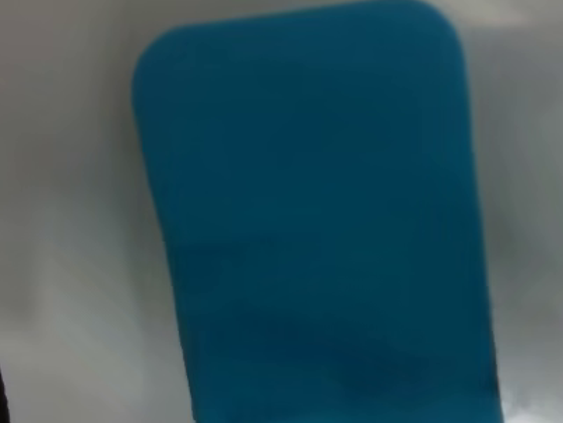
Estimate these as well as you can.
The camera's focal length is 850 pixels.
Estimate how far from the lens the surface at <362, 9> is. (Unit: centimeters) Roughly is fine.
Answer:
Depth: 13 cm.
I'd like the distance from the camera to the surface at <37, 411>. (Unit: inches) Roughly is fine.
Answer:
7 in or so.
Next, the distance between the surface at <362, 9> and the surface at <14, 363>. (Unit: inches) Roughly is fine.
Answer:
That's roughly 4 in.
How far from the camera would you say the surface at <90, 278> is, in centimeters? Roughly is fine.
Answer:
The depth is 17 cm.
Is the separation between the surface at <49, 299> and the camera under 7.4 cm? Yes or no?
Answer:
No
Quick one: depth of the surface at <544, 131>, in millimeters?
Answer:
Somewhere near 158 mm.
